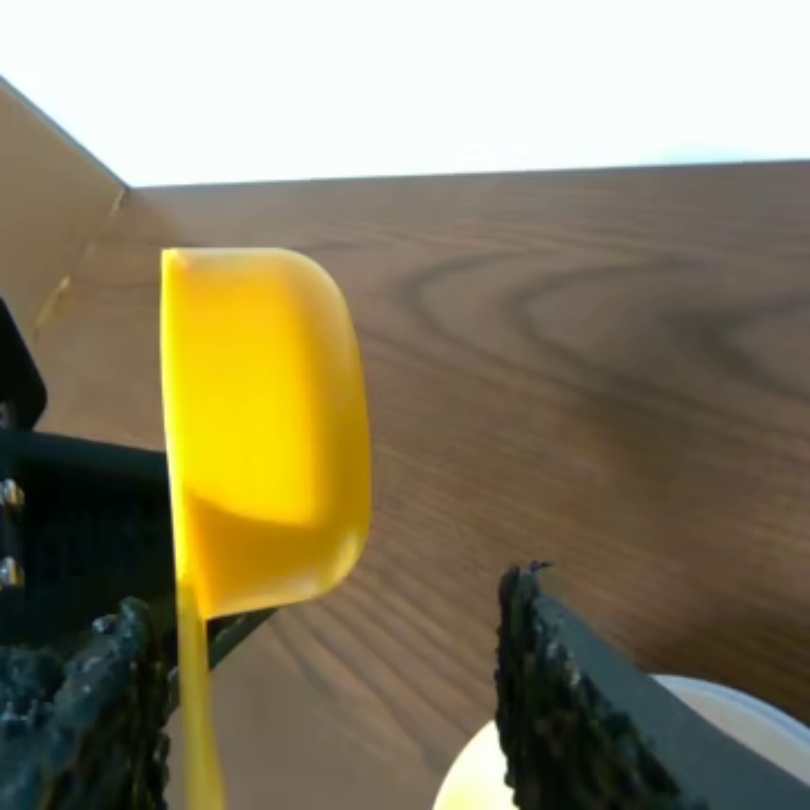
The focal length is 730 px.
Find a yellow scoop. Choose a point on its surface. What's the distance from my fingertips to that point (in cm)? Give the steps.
Where the fingertips would meet: pixel (302, 669), depth ≈ 9.5 cm
Yellow scoop: pixel (262, 383), depth ≈ 10.5 cm
Ahead = object depth − fingertip depth = 10.5 − 9.5 = 1.0 cm
Right of the fingertips ≈ -0.6 cm
Down from the fingertips ≈ -3.7 cm
Distance = √(ahead² + right² + down²) = √(1.0² + (-0.6)² + (-3.7)²) = 3.9 cm
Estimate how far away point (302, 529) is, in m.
0.10
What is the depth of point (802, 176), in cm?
36.3
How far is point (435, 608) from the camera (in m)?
0.38
